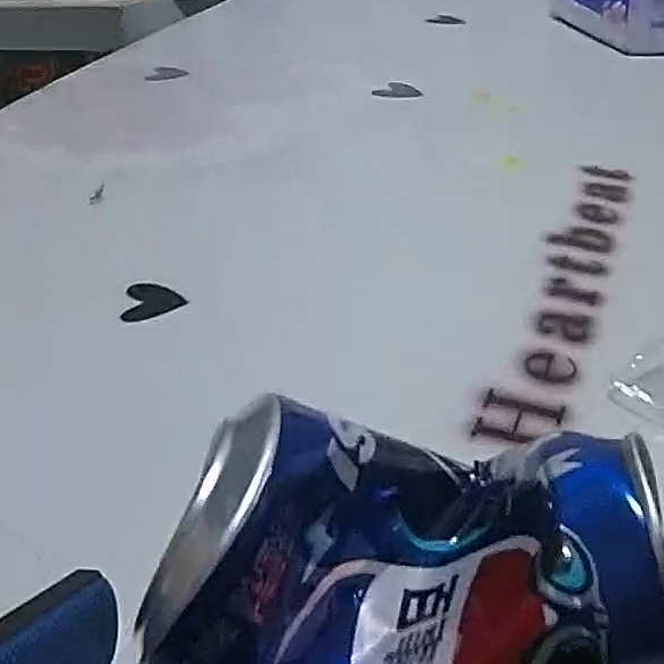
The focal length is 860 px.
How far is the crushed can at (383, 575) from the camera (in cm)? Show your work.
Actual span: about 9.1 cm
Edge pixels: (135, 623), (657, 523)
Apparent span = sqrt((657 - 135)^2 + (623 - 523)^2) = 531 px
Depth = focal length * actual span / apparent span = 860 * 9.1 / 531 = 14.7 cm
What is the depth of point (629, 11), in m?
0.57
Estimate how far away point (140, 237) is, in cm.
33.3
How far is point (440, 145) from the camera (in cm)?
42.3
